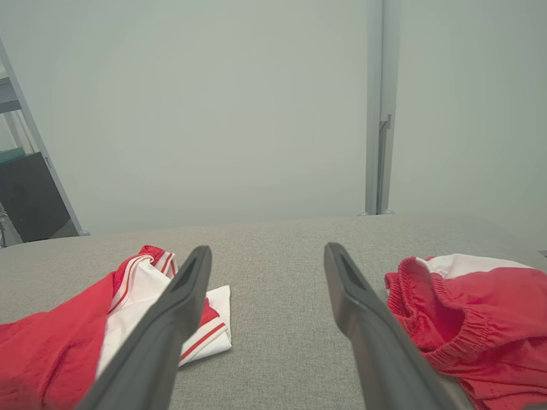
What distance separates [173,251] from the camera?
45.4cm

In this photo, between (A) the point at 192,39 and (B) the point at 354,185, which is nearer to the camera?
(A) the point at 192,39

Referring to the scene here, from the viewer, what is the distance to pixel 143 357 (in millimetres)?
59

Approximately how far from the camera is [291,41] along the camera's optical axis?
697 mm

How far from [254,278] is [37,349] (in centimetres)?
22.6

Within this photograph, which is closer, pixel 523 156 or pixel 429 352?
pixel 429 352

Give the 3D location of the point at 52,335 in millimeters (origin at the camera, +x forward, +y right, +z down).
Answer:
(222, -191, 112)

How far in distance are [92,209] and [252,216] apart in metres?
0.56

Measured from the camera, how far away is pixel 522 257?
1.224 ft

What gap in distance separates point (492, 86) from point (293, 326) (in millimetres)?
764

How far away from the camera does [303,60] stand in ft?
2.33

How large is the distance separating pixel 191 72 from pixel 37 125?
52.4 cm

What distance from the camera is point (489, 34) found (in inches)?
25.74

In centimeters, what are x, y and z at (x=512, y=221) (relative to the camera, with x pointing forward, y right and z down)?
(81.1, 68.6, 4.7)

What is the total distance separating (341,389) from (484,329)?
0.12m

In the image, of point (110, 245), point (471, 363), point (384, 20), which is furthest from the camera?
point (384, 20)

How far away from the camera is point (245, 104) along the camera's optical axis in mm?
758

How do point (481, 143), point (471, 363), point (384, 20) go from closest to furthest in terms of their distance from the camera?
point (471, 363), point (384, 20), point (481, 143)

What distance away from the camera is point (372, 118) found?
745 mm

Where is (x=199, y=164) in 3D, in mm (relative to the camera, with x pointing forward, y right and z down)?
(833, -221, -119)

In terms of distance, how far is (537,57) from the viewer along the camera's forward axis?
25.94 inches

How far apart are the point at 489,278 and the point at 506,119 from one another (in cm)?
64.4

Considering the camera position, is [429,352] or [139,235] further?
[139,235]
